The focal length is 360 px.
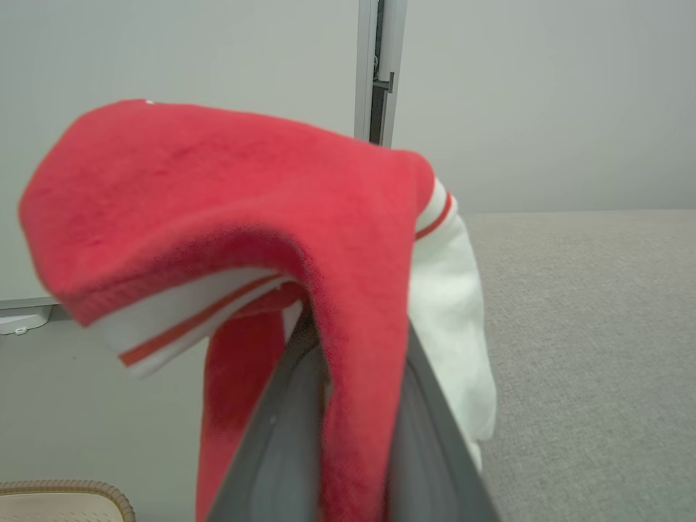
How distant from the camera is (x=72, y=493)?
36.3 centimetres

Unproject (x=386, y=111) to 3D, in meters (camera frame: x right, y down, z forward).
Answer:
(0.069, -0.275, 0.645)

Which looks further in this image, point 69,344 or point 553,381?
point 69,344

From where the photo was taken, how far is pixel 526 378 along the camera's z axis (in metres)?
0.242

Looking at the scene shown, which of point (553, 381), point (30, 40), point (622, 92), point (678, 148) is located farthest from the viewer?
point (678, 148)

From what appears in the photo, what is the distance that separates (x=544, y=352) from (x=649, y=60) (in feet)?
2.502

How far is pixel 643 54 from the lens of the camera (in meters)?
0.647

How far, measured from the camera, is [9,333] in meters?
0.736

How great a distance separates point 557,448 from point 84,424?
27.36 inches

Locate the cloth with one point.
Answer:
(244, 196)

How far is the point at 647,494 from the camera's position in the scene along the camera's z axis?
0.176m

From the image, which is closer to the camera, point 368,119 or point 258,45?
point 258,45

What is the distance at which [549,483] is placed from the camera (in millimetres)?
188

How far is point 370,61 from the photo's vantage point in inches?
23.48

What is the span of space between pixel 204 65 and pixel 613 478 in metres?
0.678

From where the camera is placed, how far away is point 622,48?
63.4 cm

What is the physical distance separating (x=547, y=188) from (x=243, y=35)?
0.693 m

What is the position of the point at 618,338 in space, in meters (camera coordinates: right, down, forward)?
(0.210, 0.061, 0.265)
